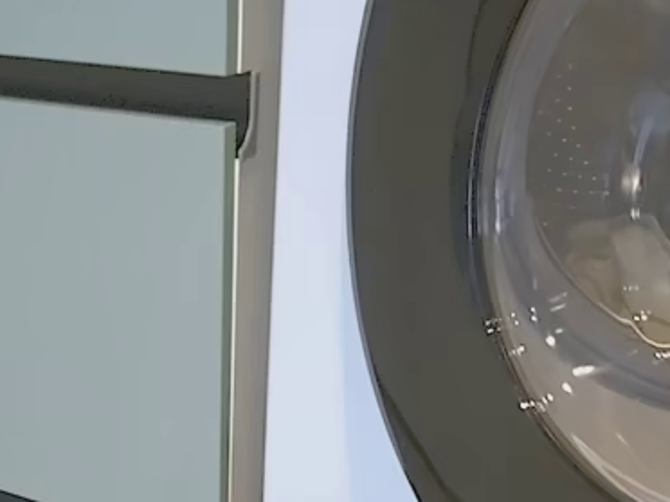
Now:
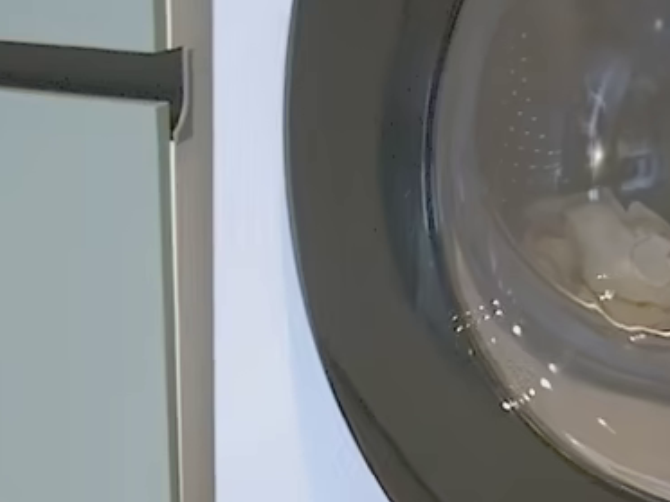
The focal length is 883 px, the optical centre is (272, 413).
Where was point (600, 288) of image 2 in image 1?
[637, 308]
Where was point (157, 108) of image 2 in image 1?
[225, 129]
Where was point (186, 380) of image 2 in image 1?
[240, 386]
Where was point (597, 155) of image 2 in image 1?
[636, 180]
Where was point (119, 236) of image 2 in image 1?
[183, 248]
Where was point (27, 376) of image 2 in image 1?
[88, 379]
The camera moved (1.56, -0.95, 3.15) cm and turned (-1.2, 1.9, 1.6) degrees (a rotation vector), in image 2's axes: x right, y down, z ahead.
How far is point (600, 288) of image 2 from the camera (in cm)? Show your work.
In image 1: (637, 308)
Lens distortion: small
With the camera's turn undone = (637, 308) rotated by (1.2, -1.9, -1.6) degrees = (601, 281)
Disparity in y = 281 - 288 = -7 px, too small to triangulate
Depth by eye ≈ 52.3 cm
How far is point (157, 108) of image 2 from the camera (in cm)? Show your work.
In image 1: (225, 129)
Lens distortion: small
With the camera's turn undone = (225, 129) rotated by (1.2, -1.9, -1.6) degrees = (187, 110)
Disparity in x = 187 - 157 = 30 px
Pixels from centre = 187 - 272 = -85 px
Depth = (focal length · move right - pixels from centre · move ahead) / disparity = (883 · 1.56 - (-85) · 3.15) / 30 = (1377.48 - (-267.75)) / 30 = 1645.23 / 30 = 54.8 cm
